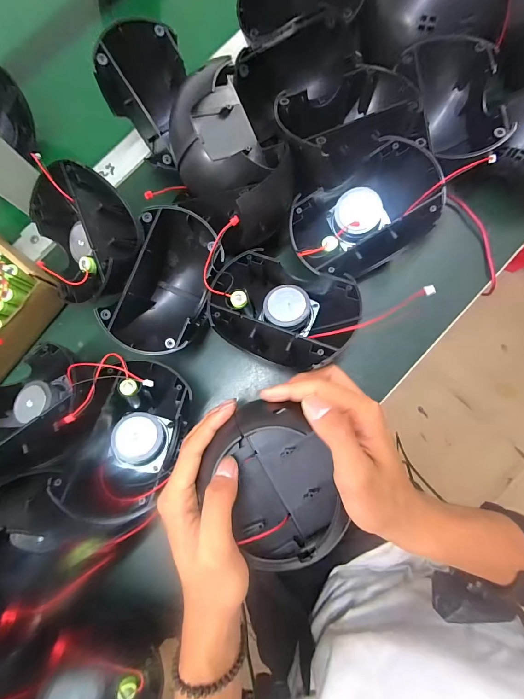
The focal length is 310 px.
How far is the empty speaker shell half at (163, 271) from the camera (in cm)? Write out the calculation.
Endpoints: (199, 215), (133, 351)
Real size ≈ 15.1 cm
Apparent size = √((199 - 133)² + (351 - 215)²) = 151 px
Distance = focal length × real size / apparent size = 310 × 15.1 / 151 = 31.0 cm
